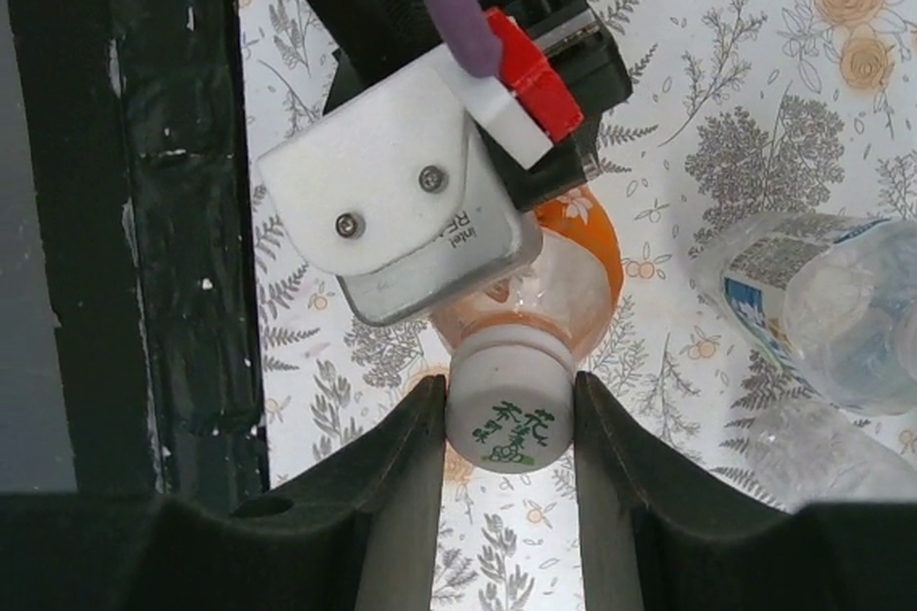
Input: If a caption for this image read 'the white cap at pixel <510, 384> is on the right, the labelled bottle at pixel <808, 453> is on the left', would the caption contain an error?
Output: yes
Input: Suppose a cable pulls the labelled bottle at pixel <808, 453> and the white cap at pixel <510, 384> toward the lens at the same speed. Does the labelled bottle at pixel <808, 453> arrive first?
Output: no
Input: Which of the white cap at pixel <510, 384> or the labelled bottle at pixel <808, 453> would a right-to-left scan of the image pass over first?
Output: the labelled bottle
